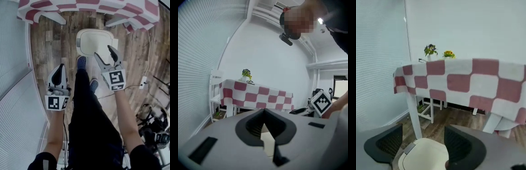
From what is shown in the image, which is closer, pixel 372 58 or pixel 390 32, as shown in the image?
pixel 372 58

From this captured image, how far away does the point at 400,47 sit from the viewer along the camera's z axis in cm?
80.6

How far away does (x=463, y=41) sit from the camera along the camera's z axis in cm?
88.1

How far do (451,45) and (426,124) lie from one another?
120.5 centimetres

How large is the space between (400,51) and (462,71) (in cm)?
96.0

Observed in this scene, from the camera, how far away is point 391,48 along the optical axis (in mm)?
680

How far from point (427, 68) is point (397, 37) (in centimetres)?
90.7

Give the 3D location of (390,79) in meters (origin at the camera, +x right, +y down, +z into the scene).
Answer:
(-0.646, -0.086, 0.720)

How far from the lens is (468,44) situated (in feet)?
2.851

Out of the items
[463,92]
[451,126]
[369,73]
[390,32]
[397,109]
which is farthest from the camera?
[397,109]

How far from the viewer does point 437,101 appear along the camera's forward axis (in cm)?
138.8

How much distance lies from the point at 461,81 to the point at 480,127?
1002 mm

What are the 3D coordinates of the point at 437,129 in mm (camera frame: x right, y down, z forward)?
(-29, 598, 828)

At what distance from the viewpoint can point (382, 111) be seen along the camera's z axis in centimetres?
63.6

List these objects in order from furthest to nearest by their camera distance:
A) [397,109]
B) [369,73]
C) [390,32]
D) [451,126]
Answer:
1. [397,109]
2. [390,32]
3. [369,73]
4. [451,126]

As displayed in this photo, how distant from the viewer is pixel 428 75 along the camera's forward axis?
0.294m

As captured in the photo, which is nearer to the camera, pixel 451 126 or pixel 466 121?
pixel 451 126

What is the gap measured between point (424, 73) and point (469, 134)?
28.1 centimetres

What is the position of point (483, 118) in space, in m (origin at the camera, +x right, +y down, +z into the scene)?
(0.733, 0.524, 1.020)

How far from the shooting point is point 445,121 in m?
0.970

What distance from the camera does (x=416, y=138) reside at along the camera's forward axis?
24.98 inches

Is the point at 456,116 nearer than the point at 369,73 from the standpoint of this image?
No

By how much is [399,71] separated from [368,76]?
1.662 ft
